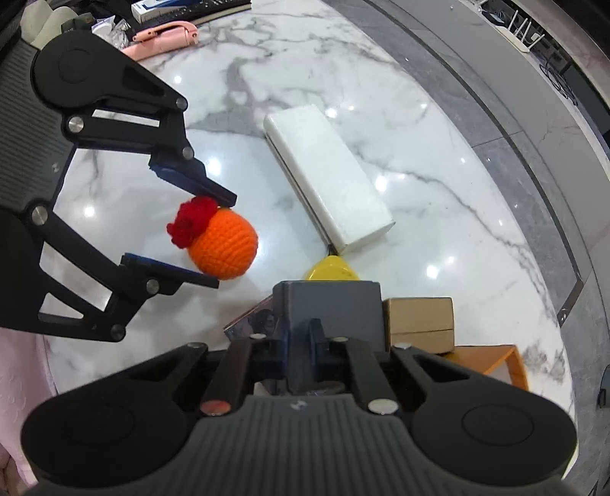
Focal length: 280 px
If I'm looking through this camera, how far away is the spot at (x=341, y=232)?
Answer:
22.8 centimeters
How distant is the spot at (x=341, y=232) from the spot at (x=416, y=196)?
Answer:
11.6 centimeters
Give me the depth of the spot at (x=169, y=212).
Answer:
24.3 centimeters
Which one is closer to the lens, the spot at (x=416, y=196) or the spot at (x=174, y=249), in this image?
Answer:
the spot at (x=174, y=249)
